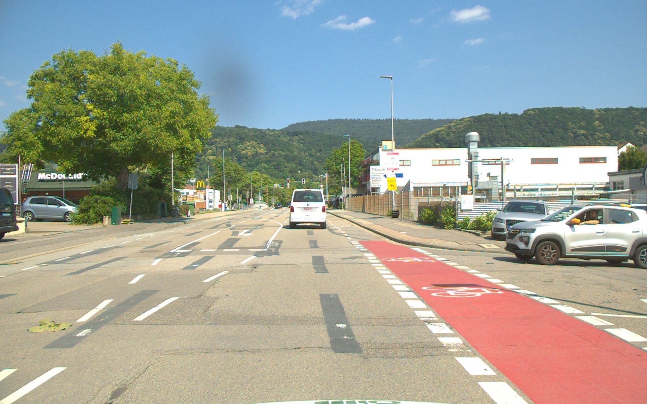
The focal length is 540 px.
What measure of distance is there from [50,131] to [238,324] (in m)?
32.0

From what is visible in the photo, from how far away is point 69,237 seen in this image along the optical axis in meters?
24.7

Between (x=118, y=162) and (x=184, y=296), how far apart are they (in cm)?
3171

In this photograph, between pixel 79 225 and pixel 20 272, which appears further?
pixel 79 225

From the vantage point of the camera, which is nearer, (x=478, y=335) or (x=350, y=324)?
(x=478, y=335)

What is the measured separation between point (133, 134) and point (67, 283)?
24.5m

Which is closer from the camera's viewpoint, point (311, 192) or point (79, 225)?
point (311, 192)

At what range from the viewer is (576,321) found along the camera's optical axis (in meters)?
6.65

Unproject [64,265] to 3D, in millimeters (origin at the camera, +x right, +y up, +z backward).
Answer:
(-6973, -1676, -14381)

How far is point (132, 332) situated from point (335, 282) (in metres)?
4.24

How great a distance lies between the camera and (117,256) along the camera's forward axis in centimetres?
1586

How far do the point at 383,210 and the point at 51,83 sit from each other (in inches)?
1001

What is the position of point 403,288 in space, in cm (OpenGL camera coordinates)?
(126, -143, -912)

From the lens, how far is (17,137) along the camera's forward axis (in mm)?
35339

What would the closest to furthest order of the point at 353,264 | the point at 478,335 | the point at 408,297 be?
1. the point at 478,335
2. the point at 408,297
3. the point at 353,264

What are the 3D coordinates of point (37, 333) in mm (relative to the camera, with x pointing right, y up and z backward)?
(-3372, -1484, -6305)

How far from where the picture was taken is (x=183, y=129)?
37.0m

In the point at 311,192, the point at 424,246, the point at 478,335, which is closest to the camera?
the point at 478,335

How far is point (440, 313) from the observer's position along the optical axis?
23.4 feet

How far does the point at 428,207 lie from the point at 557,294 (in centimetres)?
1924

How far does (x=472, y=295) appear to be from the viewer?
8.47 meters

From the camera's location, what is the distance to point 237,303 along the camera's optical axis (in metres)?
7.89

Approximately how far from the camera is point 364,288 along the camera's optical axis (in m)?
9.27
